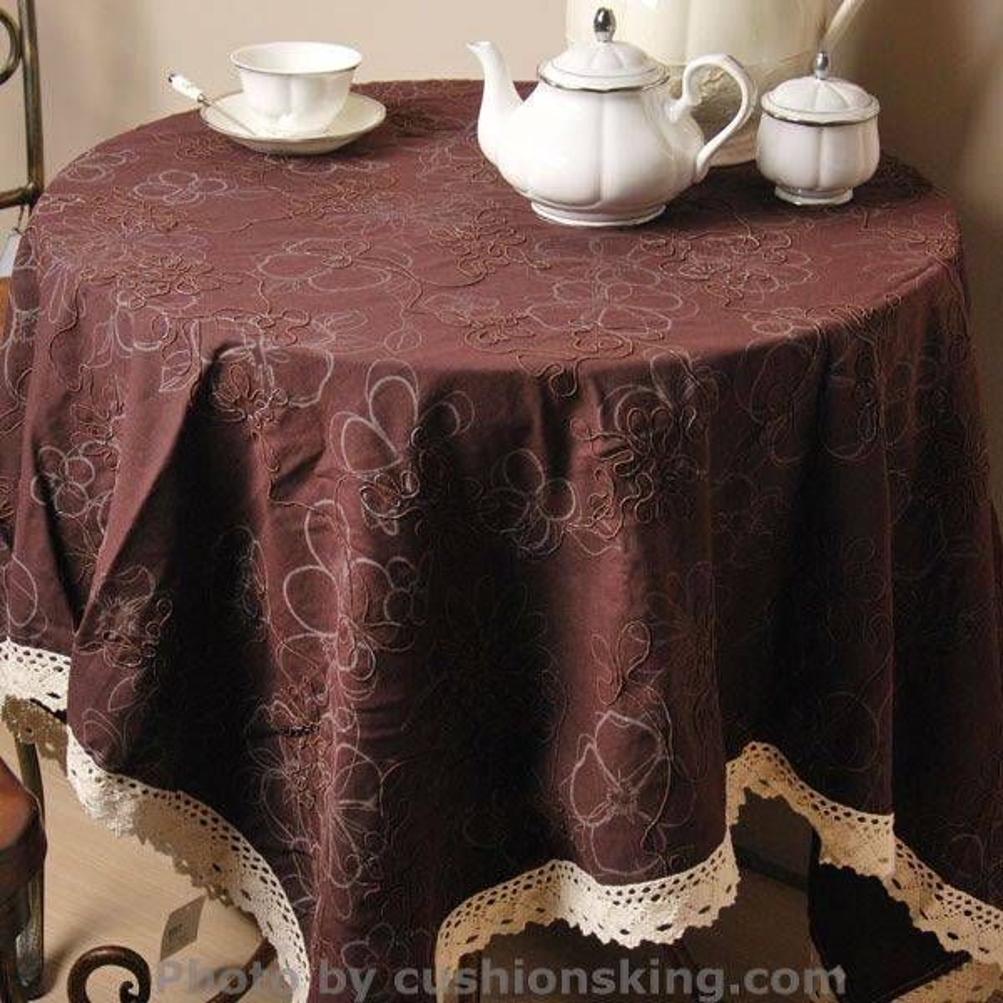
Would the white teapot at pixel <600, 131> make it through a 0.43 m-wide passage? Yes.
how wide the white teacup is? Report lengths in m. 0.10
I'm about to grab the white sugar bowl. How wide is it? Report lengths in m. 0.10
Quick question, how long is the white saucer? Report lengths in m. 0.16
